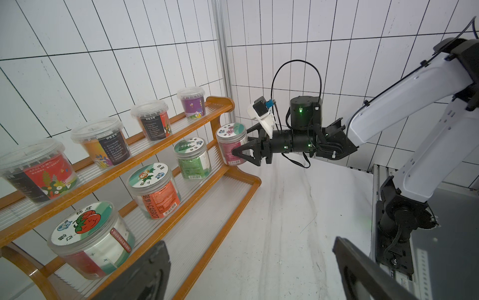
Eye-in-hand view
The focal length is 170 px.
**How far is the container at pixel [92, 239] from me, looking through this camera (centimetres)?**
24.8 cm

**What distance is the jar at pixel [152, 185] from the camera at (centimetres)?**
31.6 cm

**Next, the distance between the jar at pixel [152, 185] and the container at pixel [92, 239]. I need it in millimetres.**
104 mm

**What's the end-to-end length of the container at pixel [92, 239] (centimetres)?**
11.0 cm

